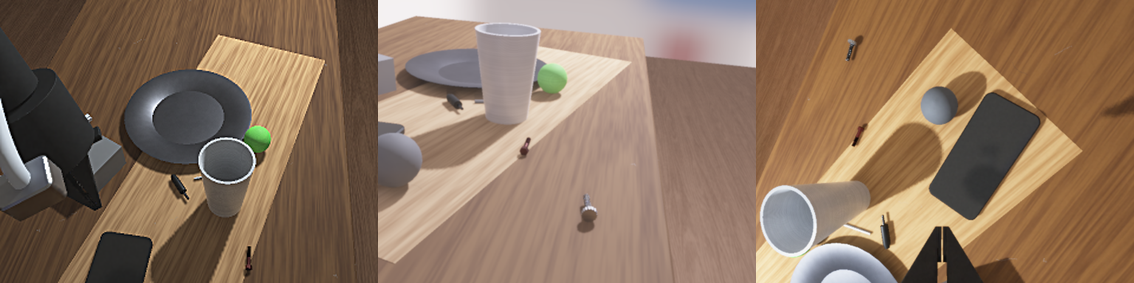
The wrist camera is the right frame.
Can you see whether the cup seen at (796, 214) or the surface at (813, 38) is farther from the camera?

the surface at (813, 38)

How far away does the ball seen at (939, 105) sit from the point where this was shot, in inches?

8.1 in

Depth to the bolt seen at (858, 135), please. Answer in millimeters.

266 mm

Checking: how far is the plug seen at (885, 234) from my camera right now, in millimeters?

246 mm

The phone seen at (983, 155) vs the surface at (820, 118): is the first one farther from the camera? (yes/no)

no

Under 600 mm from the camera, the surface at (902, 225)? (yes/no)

yes

